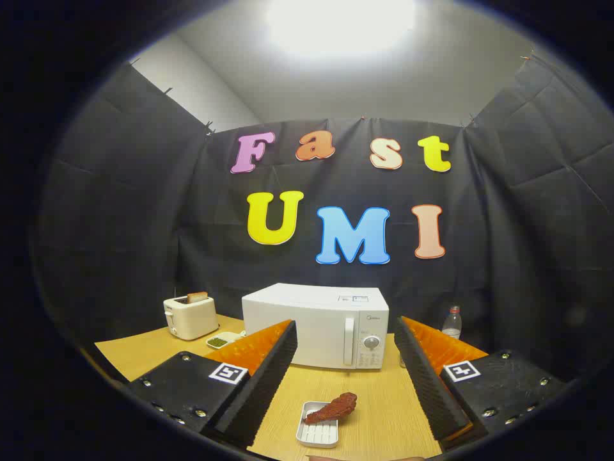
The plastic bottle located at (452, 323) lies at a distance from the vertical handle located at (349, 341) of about 0.306 m.
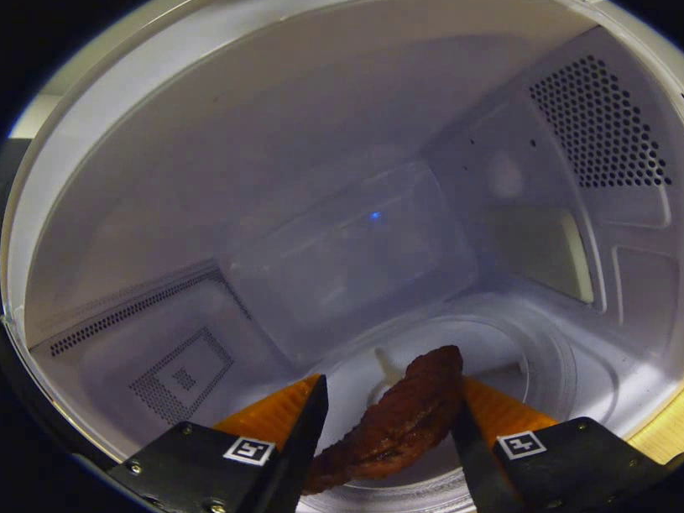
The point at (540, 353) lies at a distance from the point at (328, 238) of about 0.202 m.
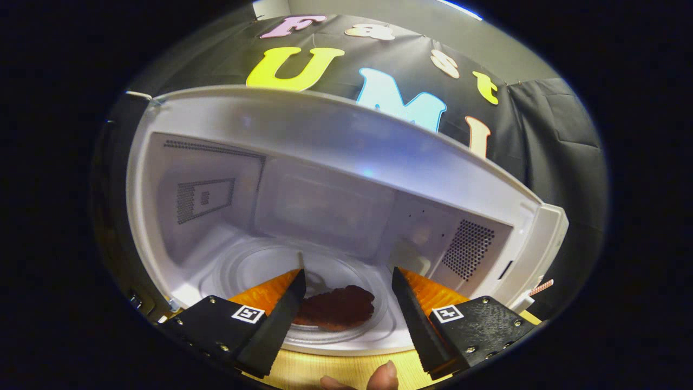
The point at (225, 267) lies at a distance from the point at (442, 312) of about 0.230 m.
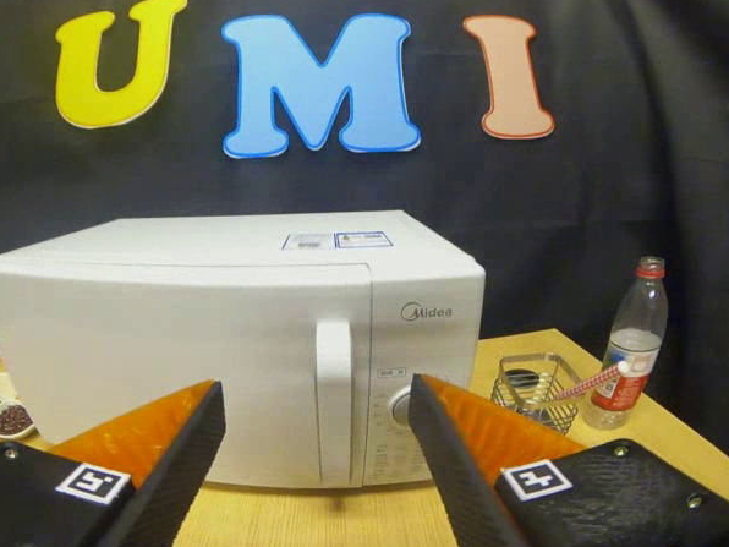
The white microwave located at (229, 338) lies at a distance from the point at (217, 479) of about 0.169 m.
